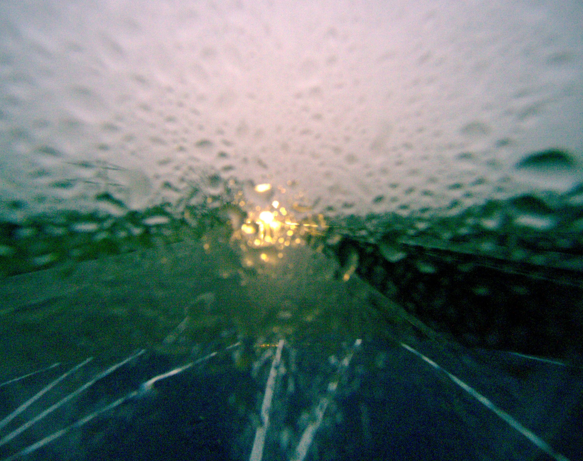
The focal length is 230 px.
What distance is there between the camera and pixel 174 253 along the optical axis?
13727mm

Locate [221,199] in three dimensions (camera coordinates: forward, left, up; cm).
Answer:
(5677, 1777, 774)

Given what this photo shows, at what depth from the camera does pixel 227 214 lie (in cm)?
7093

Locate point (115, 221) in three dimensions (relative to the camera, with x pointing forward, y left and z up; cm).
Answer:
(5992, 4782, 248)

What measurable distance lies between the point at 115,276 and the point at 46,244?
3484 centimetres

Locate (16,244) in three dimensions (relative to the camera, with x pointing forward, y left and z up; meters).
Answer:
(29.98, 37.89, -1.84)

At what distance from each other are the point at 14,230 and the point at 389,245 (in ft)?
218

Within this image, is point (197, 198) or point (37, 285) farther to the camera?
point (197, 198)

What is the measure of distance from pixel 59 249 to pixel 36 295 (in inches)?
1042

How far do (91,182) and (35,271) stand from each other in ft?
198

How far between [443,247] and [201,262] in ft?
29.0

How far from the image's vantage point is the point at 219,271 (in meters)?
8.03

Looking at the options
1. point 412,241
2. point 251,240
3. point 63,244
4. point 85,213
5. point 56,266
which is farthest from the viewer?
point 85,213

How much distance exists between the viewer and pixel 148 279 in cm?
716

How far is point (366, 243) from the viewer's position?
31.8 ft

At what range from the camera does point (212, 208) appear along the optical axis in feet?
182

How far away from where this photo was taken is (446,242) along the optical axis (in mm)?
4843

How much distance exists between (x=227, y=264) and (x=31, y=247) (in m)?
33.8

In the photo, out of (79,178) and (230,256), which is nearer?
(230,256)

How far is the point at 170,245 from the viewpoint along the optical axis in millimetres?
18907

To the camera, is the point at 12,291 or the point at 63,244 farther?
the point at 63,244

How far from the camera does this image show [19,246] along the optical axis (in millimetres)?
27760

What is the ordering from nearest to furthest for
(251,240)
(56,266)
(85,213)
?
1. (56,266)
2. (251,240)
3. (85,213)
